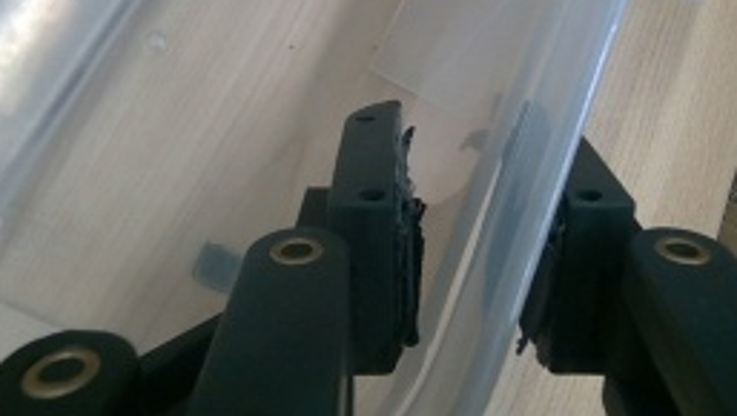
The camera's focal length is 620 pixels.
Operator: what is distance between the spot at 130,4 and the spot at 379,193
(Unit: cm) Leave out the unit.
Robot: 11.8
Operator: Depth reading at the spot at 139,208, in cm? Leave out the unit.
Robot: 15.7
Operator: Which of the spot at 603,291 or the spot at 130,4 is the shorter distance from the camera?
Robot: spot at 603,291
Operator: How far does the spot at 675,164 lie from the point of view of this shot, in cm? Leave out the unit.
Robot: 18.4
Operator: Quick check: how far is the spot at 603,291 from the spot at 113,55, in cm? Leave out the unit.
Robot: 13.5
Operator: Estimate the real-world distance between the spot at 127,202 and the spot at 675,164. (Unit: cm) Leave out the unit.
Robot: 15.6
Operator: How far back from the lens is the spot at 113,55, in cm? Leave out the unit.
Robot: 16.0
